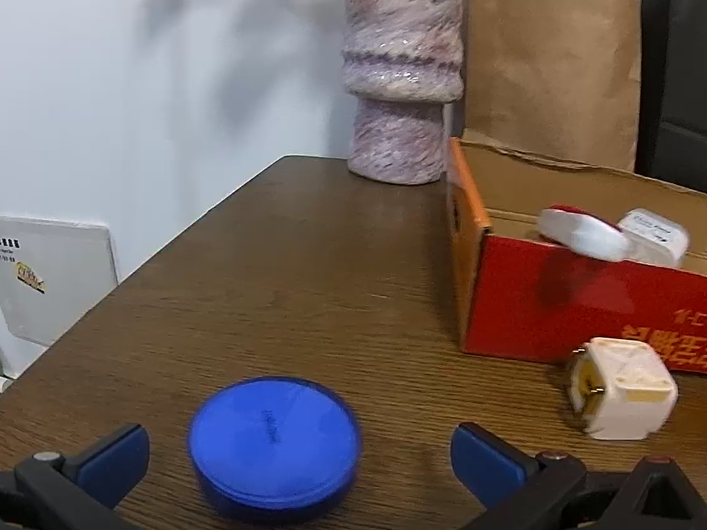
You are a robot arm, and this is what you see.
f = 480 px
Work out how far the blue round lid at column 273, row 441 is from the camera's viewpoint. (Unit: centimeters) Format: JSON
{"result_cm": 17.3}
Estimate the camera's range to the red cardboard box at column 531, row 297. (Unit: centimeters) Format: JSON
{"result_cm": 21.2}
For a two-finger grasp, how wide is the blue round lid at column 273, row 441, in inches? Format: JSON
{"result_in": 2.5}
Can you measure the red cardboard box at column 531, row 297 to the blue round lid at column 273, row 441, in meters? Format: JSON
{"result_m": 0.140}
